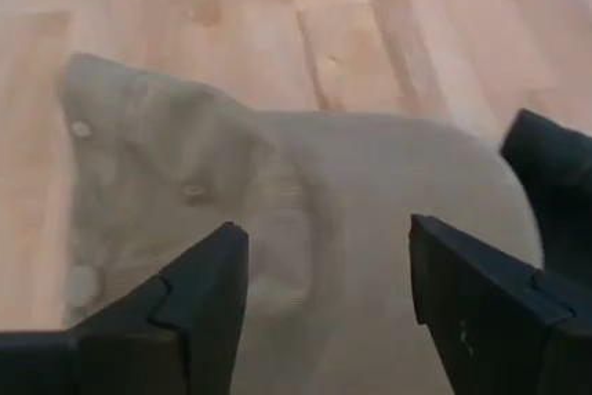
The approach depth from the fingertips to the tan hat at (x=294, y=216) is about 2.3 inches.
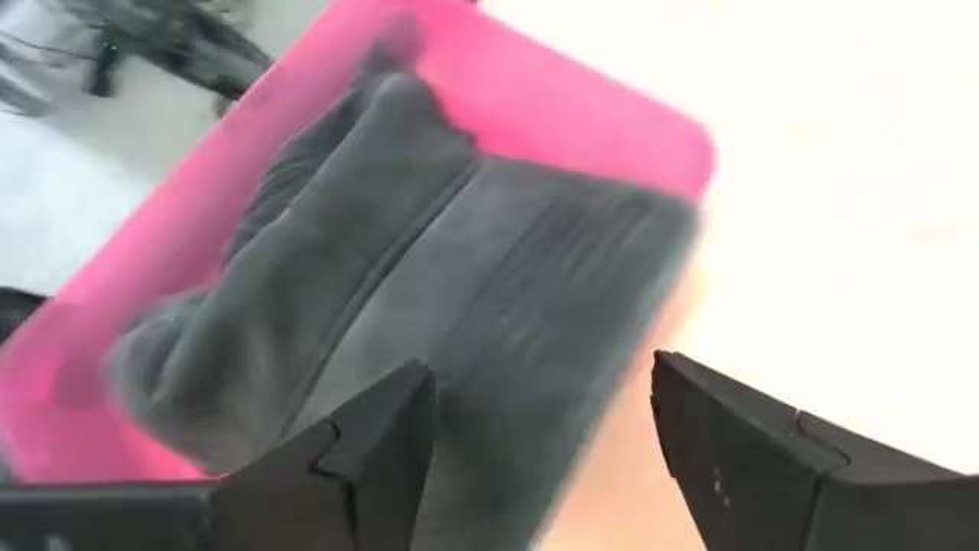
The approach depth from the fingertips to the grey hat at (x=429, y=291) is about 2.1 inches.
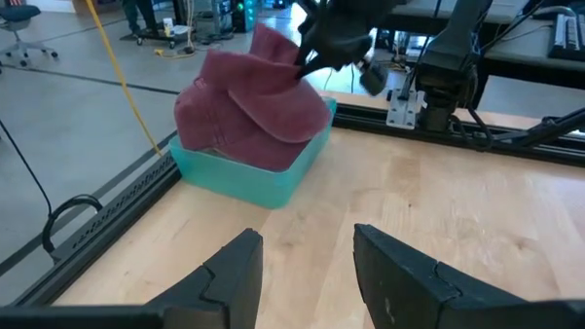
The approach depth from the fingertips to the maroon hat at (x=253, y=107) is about 13.1 inches.
